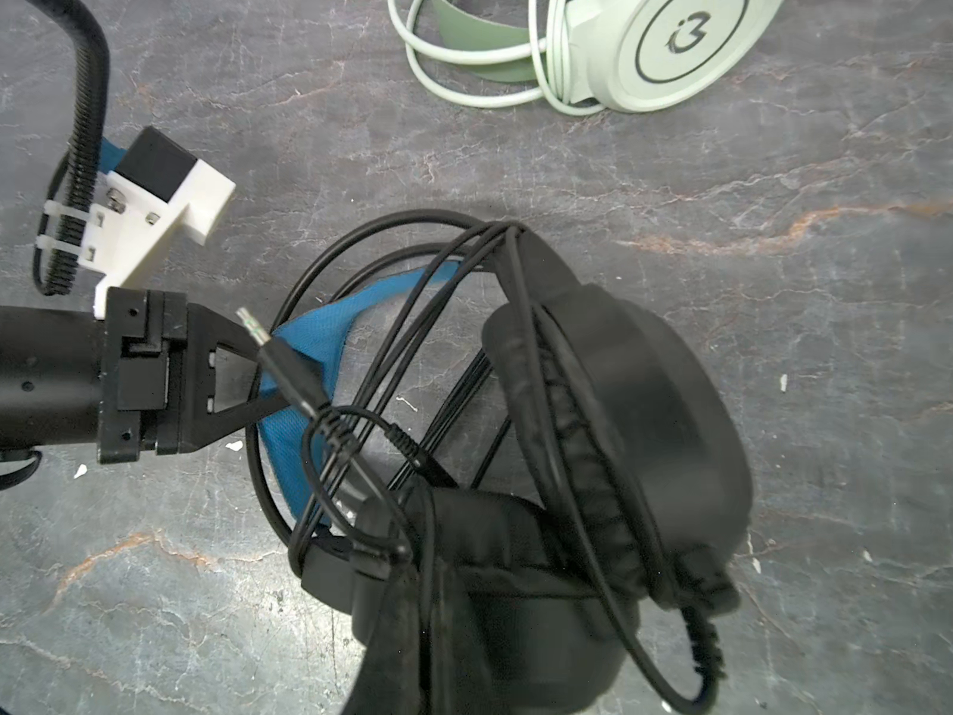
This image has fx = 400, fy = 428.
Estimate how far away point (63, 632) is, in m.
0.253
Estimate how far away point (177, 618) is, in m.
0.242
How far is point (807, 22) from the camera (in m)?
0.254
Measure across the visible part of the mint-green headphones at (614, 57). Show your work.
True size ~ 20.7 cm
Edges: (408, 57), (741, 57)
Size in pixels = 741 - 408 = 333 px
